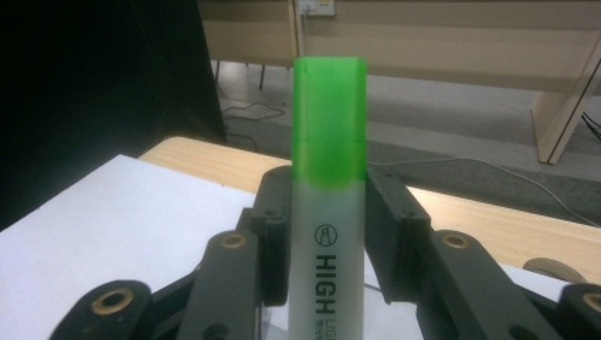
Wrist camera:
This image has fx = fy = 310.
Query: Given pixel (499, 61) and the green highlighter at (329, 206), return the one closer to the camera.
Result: The green highlighter at (329, 206)
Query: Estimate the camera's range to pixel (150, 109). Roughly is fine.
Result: About 1178 mm
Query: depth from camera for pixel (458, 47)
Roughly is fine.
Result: About 1342 mm
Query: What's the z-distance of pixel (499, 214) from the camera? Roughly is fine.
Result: About 341 mm
